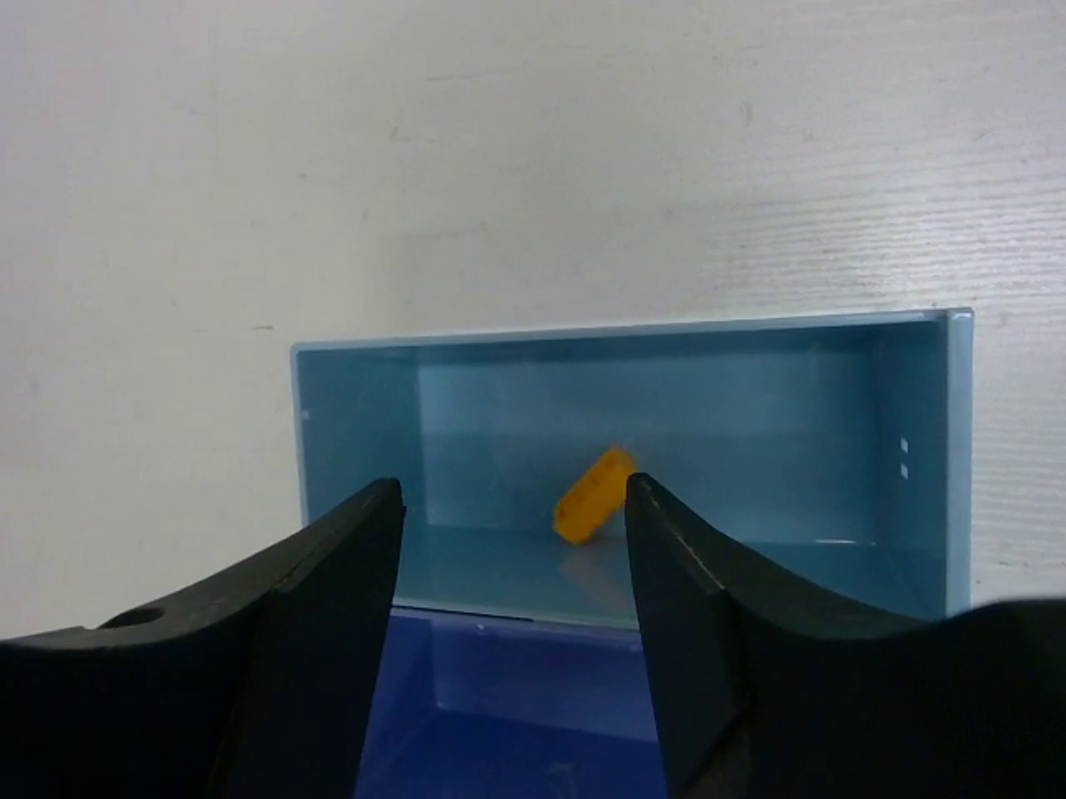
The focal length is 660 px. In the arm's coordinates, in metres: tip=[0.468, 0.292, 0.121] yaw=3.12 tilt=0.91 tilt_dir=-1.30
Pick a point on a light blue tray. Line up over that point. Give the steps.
Light blue tray: at (811, 436)
Going straight down, the gripper lands at: (601, 456)
Offset right in the image: about 0.066 m
Offset up in the image: about 0.006 m
Image right, in the arm's axes = (cos(yaw), sin(yaw)) = (cos(3.12), sin(3.12)) = (-1.000, 0.022)
Image up, in the arm's axes = (-sin(yaw), cos(yaw)) = (-0.022, -1.000)
Move = offset right * image right + offset up * image up = 0.066 * (-1.000, 0.022) + 0.006 * (-0.022, -1.000) = (-0.066, -0.005) m
Goal = tip + move = (0.468, 0.292) + (-0.066, -0.005) = (0.402, 0.287) m
Length of the move = sqrt((-0.066)^2 + (-0.005)^2) = 0.066 m
Lined up already (within 0.02 m)? 0.066 >= 0.02, so no
